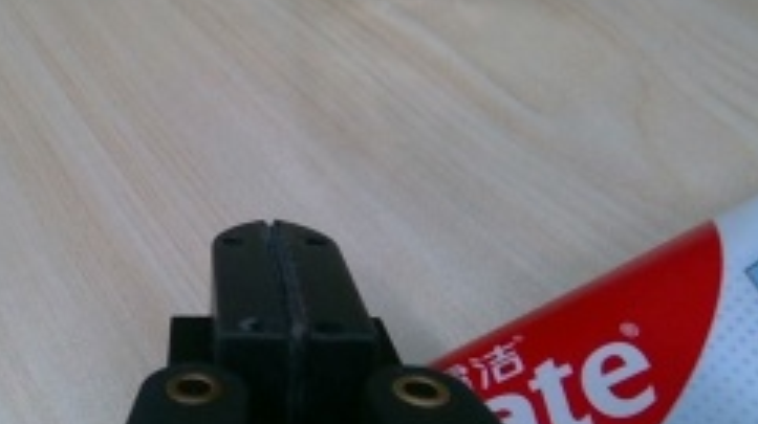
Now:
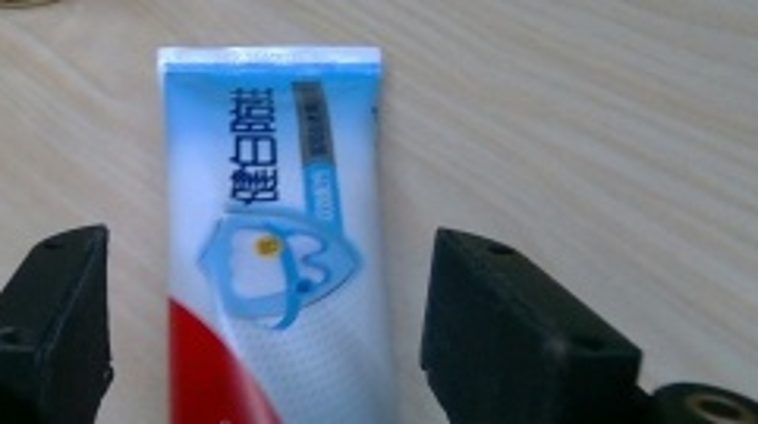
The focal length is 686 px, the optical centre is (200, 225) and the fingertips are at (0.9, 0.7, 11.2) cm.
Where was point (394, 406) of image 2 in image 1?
out of view
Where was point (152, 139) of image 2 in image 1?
[592, 170]
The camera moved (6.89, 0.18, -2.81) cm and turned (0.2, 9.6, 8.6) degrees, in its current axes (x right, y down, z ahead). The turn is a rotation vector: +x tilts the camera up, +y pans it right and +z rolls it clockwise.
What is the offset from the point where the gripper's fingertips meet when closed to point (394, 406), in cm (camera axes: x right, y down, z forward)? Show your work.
Same point in image 1: out of view, so can't triangulate
Depth ≈ 13.0 cm
Right of the camera = (x − centre x) × depth ÷ focal length = (394 − 200) × 13.0 ÷ 686 = 3.7 cm
Down from the camera = (y − centre y) × depth ÷ focal length = (406 − 225) × 13.0 ÷ 686 = 3.4 cm
Offset = (right, down, depth) − fingertips = (3.7, 3.4, 13.0) − (0.9, 0.7, 11.2) = (2.8, 2.7, 1.8) cm
If I closed now, would that point be between the fingertips? no
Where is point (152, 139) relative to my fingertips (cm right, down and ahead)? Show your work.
Same point in image 1: (592, 170)
Lens distortion: small
With the camera's turn undone = (592, 170) rotated by (-0.2, -9.6, -8.6) degrees = (441, 131)
Shift in x = 441 − 152 = 289 px
Pixels from centre = 441 − 200 = 241 px
Depth = (focal length × move right − pixels from centre × move ahead) ÷ shift = (686 × 6.89 − 241 × (-2.81)) ÷ 289 = (4726.54 − (-677.21)) ÷ 289 = 5403.75 ÷ 289 = 18.7 cm
Right of the camera = (x − centre x) × depth ÷ focal length = (152 − 200) × 18.7 ÷ 686 = -1.3 cm
Down from the camera = (y − centre y) × depth ÷ focal length = (139 − 225) × 18.7 ÷ 686 = -2.3 cm
Offset = (right, down, depth) − fingertips = (-1.3, -2.3, 18.7) − (0.9, 0.7, 11.2) = (-2.2, -3.0, 7.5) cm
If I closed now, would that point be between the fingertips? no
